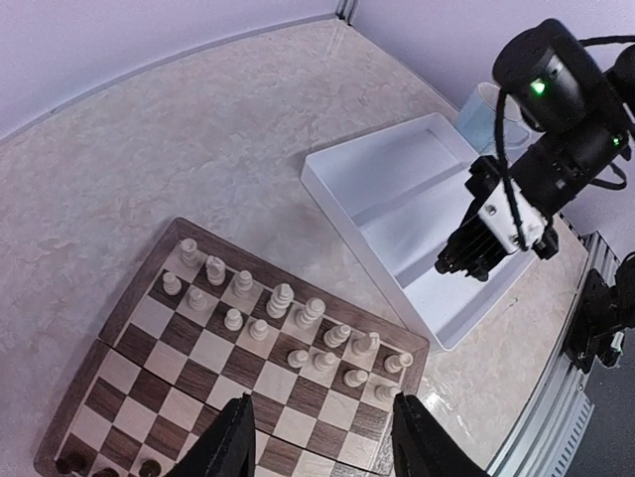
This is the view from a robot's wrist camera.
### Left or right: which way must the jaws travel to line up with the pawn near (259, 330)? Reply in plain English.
From what I can see, left.

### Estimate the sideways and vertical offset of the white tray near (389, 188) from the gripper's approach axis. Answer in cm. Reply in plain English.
It's 9.3 cm to the right and 5.0 cm down in the gripper's frame.

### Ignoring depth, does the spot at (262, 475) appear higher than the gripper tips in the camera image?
No.

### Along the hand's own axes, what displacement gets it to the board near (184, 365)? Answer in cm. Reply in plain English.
Using the gripper's own axes, the move from the fingertips to the board near (184, 365) is 11.4 cm to the left, 12.7 cm down and 13.4 cm forward.

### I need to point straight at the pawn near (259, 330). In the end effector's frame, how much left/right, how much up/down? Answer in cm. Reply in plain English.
To line the gripper up with the pawn near (259, 330) in its own frame, it should move 4.8 cm to the left and 10.1 cm down.

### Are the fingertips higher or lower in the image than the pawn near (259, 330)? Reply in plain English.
The fingertips are lower in the image.

